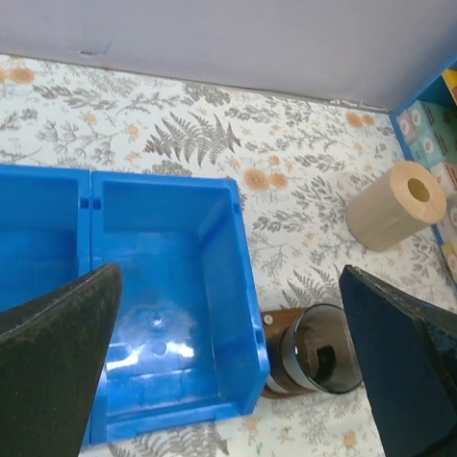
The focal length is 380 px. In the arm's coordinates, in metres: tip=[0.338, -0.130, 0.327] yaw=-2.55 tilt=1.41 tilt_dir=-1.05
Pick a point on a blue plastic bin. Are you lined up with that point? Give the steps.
Blue plastic bin: pixel (188, 360)
Going straight down, the gripper lands at: (119, 379)
Offset right in the image ~ 0.072 m
Offset up in the image ~ 0.025 m
Image right, in the arm's axes = (cos(yaw), sin(yaw)) = (cos(-2.55), sin(-2.55)) = (-0.830, -0.558)
Image up, in the arm's axes = (-sin(yaw), cos(yaw)) = (0.558, -0.830)
Move = offset right * image right + offset up * image up = 0.072 * (-0.830, -0.558) + 0.025 * (0.558, -0.830) = (-0.046, -0.061) m
Target = tip + move = (0.338, -0.130) + (-0.046, -0.061) = (0.292, -0.191) m
Length of the move = sqrt((-0.046)**2 + (-0.061)**2) = 0.076 m
Lined up (within 0.02 m)? 0.076 >= 0.02, so no
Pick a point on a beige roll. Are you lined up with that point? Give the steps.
Beige roll: pixel (403, 201)
Going straight down, the gripper lands at: (119, 379)
Offset right in the image ~ 0.331 m
Offset up in the image ~ 0.237 m
Image right, in the arm's axes = (cos(yaw), sin(yaw)) = (cos(-2.55), sin(-2.55)) = (-0.830, -0.558)
Image up, in the arm's axes = (-sin(yaw), cos(yaw)) = (0.558, -0.830)
Move = offset right * image right + offset up * image up = 0.331 * (-0.830, -0.558) + 0.237 * (0.558, -0.830) = (-0.142, -0.381) m
Target = tip + move = (0.338, -0.130) + (-0.142, -0.381) = (0.196, -0.511) m
Length of the move = sqrt((-0.142)**2 + (-0.381)**2) = 0.407 m
Lined up (within 0.02 m)? 0.407 >= 0.02, so no
